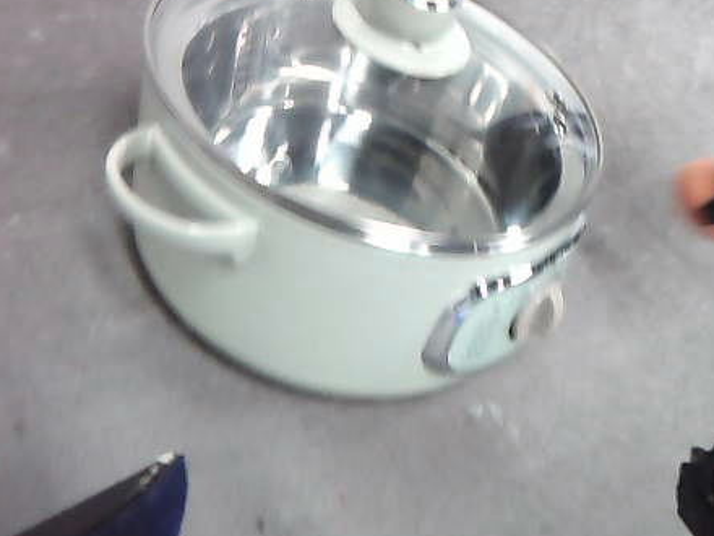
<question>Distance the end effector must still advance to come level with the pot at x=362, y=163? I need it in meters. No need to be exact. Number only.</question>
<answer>0.36</answer>
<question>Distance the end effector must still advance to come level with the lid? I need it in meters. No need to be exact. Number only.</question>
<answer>0.26</answer>
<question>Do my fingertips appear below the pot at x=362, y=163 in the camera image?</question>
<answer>Yes</answer>
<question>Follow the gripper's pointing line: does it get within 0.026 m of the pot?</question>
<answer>No</answer>
